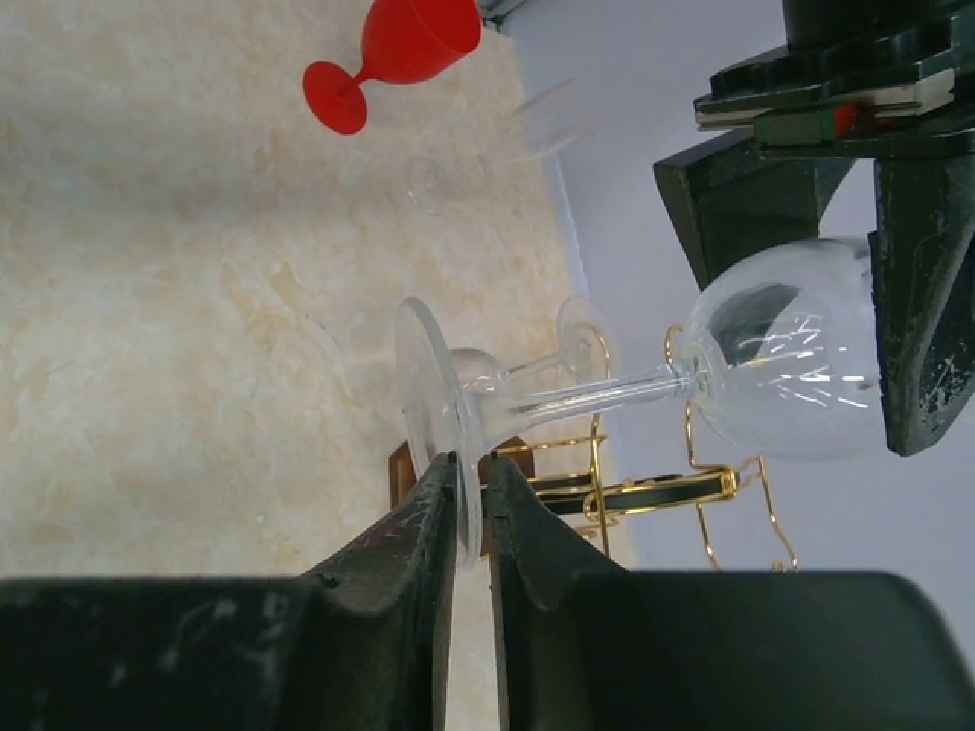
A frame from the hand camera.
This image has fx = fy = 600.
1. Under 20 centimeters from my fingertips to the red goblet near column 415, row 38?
no
